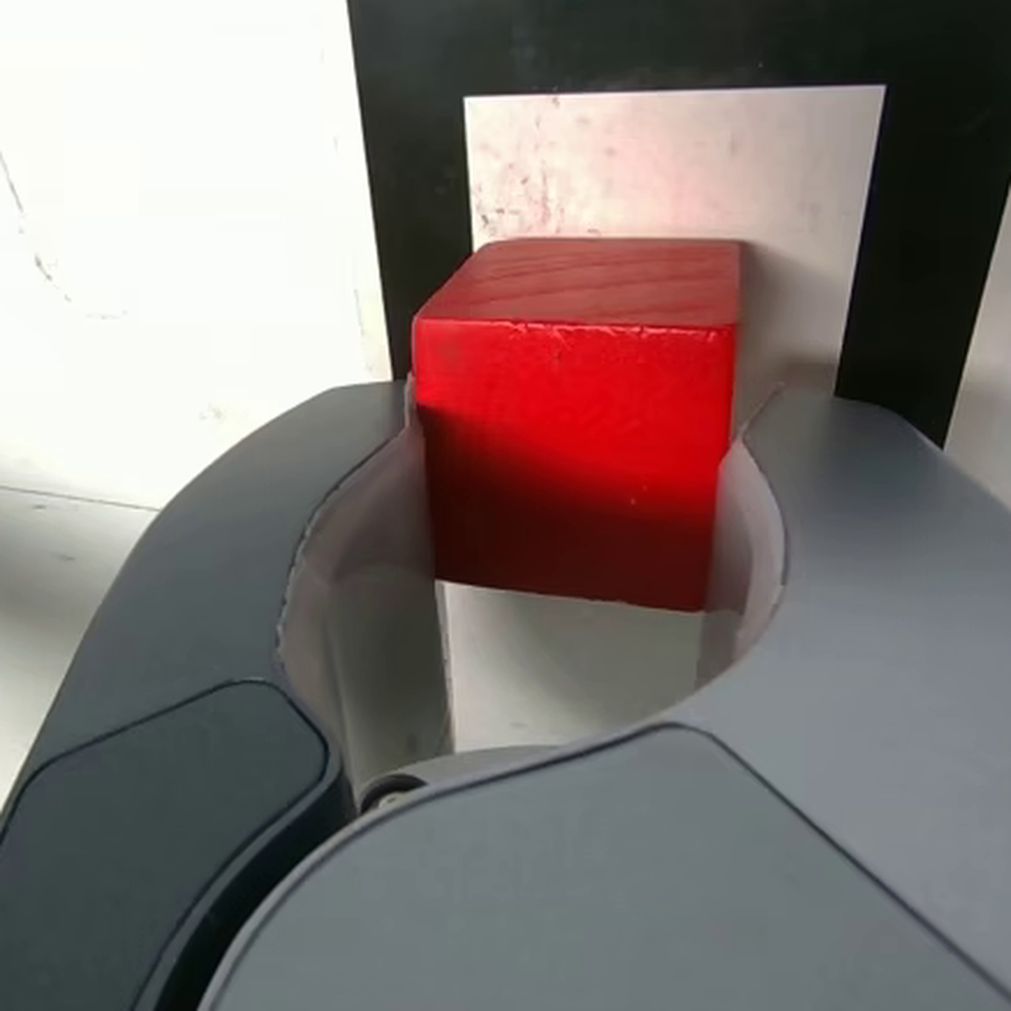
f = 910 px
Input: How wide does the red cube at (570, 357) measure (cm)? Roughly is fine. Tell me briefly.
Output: The estimated width of the red cube at (570, 357) is 4 centimeters.
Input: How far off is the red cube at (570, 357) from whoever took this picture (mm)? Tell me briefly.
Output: The distance from the camera to the red cube at (570, 357) is 111 millimeters.
